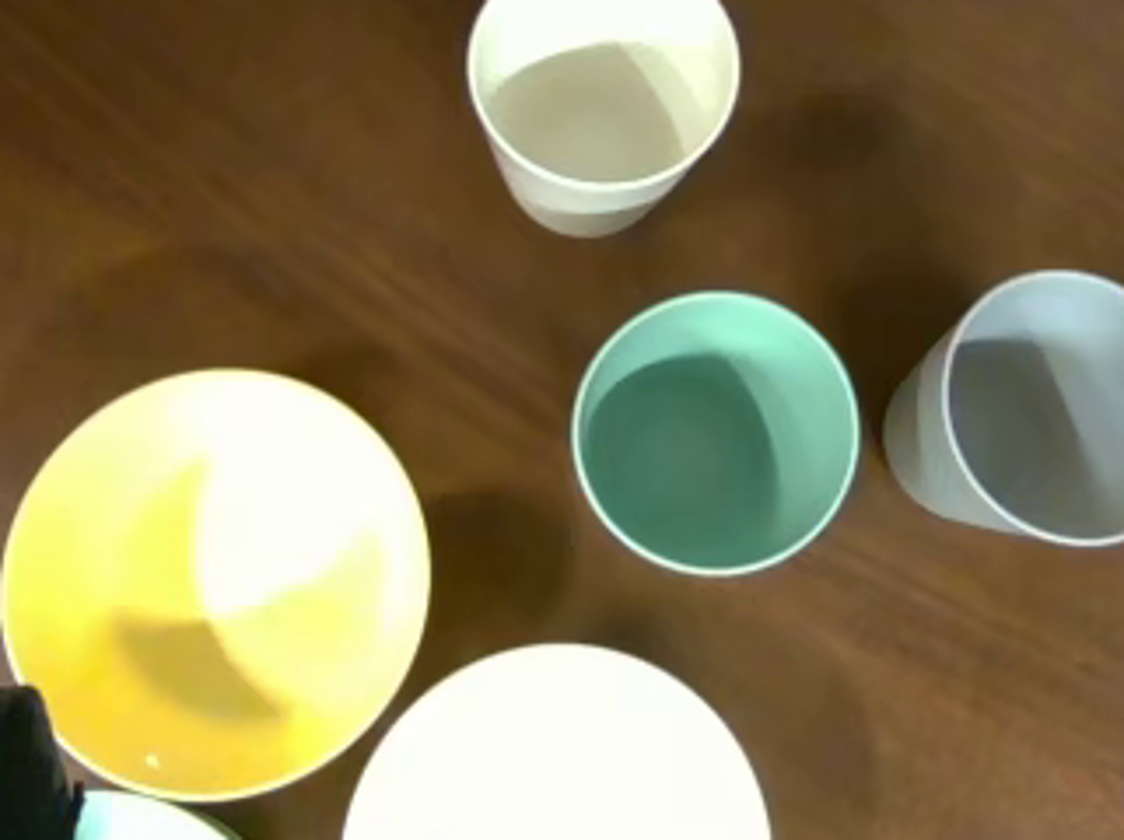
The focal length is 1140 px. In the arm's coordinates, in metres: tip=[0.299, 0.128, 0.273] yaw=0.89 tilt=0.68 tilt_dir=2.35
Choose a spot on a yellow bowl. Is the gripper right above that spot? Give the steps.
Yellow bowl: pixel (215, 561)
Where the gripper would land: (540, 643)
Gap right in the picture ≈ -0.104 m
Gap up in the picture ≈ 0.024 m
Picture right, in the arm's axes = (cos(yaw), sin(yaw)) = (cos(0.89), sin(0.89)) = (0.629, 0.777)
Picture up, in the arm's axes = (-sin(yaw), cos(yaw)) = (-0.777, 0.629)
Move = gap right * picture right + gap up * picture up = -0.104 * (0.629, 0.777) + 0.024 * (-0.777, 0.629) = (-0.084, -0.066) m
Target = tip + move = (0.299, 0.128) + (-0.084, -0.066) = (0.215, 0.062) m
Distance to move = sqrt((-0.084)^2 + (-0.066)^2) = 0.107 m
Lined up (within 0.02 m)? 0.107 >= 0.02, so no
